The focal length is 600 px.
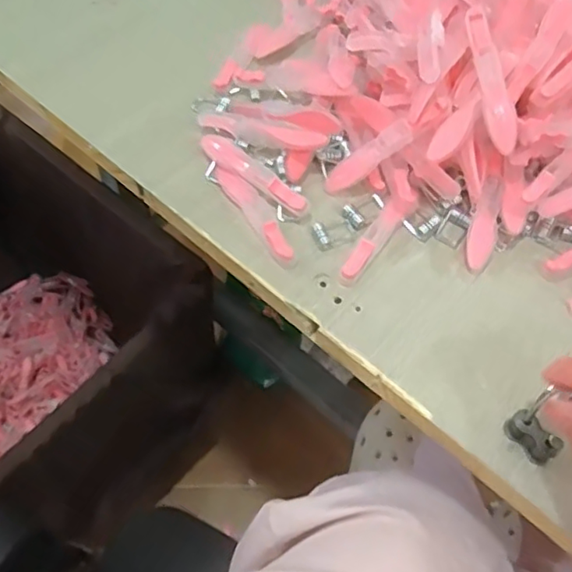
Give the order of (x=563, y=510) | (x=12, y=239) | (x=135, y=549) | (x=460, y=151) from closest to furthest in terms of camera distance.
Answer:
1. (x=563, y=510)
2. (x=460, y=151)
3. (x=135, y=549)
4. (x=12, y=239)

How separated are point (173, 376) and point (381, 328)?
49.7cm

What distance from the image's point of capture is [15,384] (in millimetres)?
959

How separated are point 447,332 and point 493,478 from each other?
7.2 cm

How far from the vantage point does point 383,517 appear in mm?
320

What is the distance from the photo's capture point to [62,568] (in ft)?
1.610

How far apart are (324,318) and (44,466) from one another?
0.446 meters

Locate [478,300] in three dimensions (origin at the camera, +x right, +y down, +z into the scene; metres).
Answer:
(0.100, 0.008, 0.313)

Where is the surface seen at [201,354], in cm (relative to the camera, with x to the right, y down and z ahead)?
(-11.1, 9.0, 78.7)

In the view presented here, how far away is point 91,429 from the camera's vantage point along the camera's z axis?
2.141 ft

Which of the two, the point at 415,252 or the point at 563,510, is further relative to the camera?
the point at 415,252

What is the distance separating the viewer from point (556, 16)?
1.059 feet

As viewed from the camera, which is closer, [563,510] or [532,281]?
[563,510]

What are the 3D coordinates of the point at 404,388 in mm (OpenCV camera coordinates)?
(57, 49, 286)

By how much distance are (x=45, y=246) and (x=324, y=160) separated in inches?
33.35

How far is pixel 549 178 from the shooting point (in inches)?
12.55

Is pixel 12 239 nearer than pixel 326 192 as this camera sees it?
No

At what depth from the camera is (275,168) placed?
0.342m

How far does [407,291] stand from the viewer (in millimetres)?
311

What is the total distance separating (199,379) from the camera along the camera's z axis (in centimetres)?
81.8

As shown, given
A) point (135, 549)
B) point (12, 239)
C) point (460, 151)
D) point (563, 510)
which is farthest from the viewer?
point (12, 239)

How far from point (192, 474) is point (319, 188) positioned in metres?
0.752

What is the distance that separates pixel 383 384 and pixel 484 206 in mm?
113
